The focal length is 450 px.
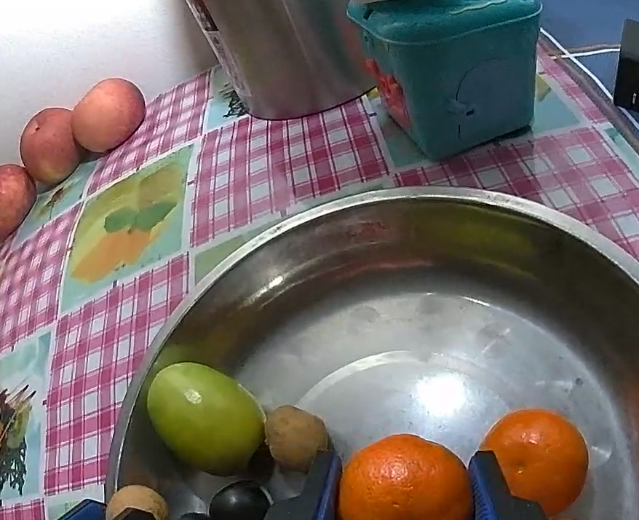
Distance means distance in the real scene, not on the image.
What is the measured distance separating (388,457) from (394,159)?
0.18 meters

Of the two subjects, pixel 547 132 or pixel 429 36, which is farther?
pixel 547 132

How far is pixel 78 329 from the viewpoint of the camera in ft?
0.88

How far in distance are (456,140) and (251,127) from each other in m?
0.16

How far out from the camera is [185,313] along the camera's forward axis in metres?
0.19

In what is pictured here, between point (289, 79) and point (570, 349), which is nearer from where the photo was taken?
point (570, 349)

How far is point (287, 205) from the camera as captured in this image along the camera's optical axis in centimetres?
25.1

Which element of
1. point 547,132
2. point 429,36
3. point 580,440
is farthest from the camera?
point 547,132

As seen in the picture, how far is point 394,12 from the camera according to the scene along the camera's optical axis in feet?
0.59

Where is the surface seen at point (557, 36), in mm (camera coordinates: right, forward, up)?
(172, 283, 187)

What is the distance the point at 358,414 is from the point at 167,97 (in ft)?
1.25

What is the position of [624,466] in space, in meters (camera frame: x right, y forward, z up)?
(0.106, 0.116, -0.069)

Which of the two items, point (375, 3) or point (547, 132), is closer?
point (375, 3)

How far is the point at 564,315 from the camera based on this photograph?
152mm

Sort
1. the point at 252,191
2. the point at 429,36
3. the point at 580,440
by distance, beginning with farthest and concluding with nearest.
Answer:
the point at 252,191
the point at 429,36
the point at 580,440

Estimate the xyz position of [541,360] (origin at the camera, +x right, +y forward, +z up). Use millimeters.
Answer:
(85, 153, -37)

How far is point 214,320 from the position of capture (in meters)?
0.19

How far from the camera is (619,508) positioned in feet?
0.36

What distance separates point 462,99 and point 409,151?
0.05 m

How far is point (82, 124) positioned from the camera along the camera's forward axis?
0.37 meters

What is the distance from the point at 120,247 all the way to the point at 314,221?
170 mm

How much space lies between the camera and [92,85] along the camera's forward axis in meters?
0.41

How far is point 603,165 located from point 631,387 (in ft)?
0.42
